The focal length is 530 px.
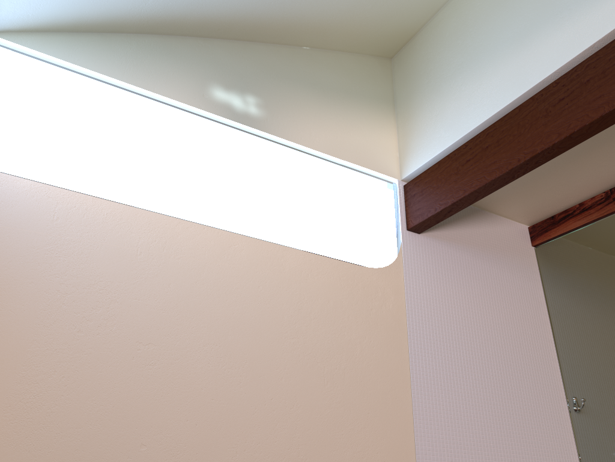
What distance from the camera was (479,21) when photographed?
2781mm

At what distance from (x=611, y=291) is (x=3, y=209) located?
285cm

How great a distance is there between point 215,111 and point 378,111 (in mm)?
1083

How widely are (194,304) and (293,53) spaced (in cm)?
169

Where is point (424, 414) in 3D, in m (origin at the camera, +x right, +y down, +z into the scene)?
(0.52, 0.72, 2.38)

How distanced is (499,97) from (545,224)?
3.77 feet

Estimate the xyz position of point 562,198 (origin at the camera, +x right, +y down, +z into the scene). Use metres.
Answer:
(1.49, -0.31, 3.10)

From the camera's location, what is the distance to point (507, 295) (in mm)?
3000

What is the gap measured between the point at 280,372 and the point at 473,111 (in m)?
1.55

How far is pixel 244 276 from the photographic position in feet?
7.21

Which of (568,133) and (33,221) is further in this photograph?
(568,133)

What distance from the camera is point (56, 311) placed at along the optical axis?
1778 millimetres

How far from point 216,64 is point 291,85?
43 cm

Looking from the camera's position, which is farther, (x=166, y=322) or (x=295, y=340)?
(x=295, y=340)

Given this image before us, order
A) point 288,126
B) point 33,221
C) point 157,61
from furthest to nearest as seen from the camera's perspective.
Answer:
1. point 288,126
2. point 157,61
3. point 33,221

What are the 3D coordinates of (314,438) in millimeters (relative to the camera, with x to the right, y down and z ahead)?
(27, 724, 2068)

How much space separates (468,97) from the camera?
8.75 ft

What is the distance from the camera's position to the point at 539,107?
224 centimetres

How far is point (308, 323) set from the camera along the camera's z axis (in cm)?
226

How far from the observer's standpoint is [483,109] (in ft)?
8.31

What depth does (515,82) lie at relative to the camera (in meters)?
2.40

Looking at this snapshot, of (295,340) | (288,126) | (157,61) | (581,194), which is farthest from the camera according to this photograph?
(581,194)
